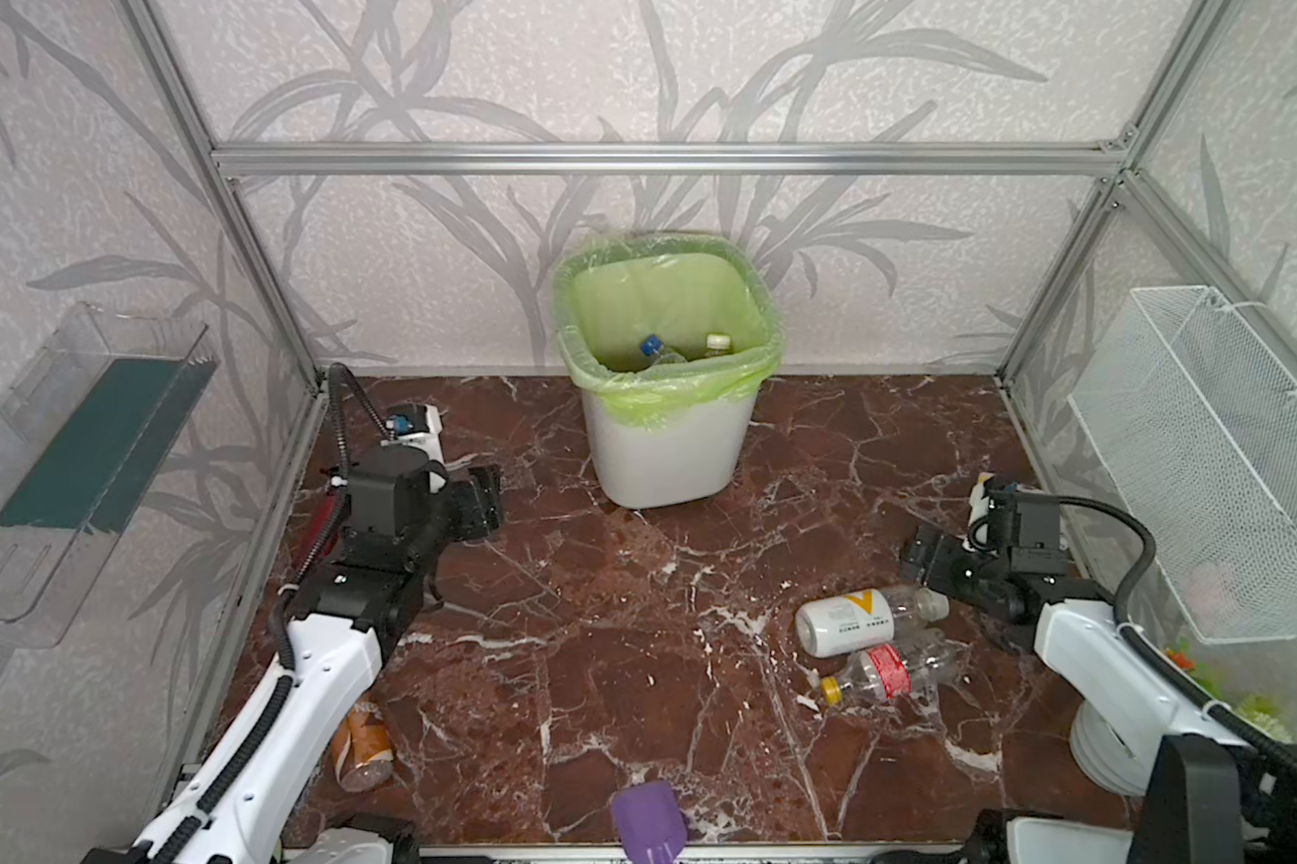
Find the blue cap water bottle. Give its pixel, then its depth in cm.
(654, 345), 106.0 cm
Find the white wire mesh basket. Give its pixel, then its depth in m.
(1284, 545), 0.619 m
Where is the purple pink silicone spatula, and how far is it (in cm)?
(652, 824), 78.8 cm
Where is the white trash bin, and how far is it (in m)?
(689, 457), 1.058 m
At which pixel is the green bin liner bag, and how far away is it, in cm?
(658, 329), 108.1 cm
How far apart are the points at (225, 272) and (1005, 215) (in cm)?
112.1
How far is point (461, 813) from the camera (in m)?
0.81
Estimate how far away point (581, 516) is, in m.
1.06
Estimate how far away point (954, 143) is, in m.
0.98
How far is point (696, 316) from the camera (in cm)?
105.8
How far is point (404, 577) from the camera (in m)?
0.59
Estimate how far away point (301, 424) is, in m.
1.24
